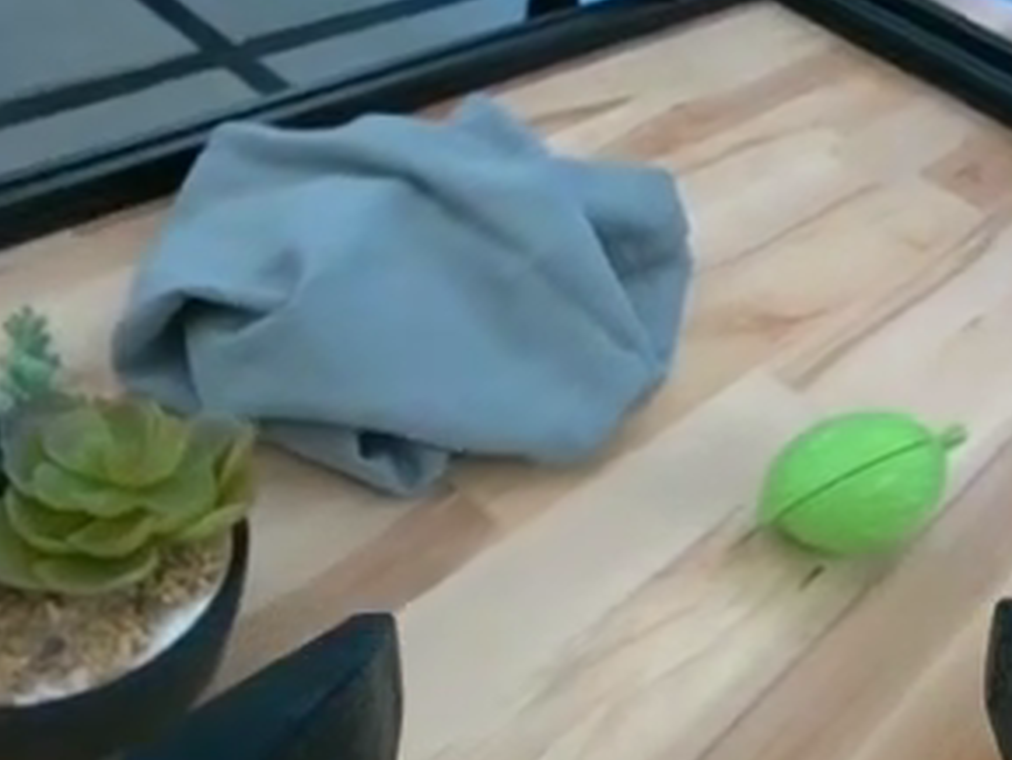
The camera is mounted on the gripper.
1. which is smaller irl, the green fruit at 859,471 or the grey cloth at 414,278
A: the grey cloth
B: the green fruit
B: the green fruit
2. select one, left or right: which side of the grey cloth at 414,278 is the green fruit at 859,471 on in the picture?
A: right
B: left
A: right
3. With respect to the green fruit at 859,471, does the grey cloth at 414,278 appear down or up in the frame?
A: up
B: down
A: up
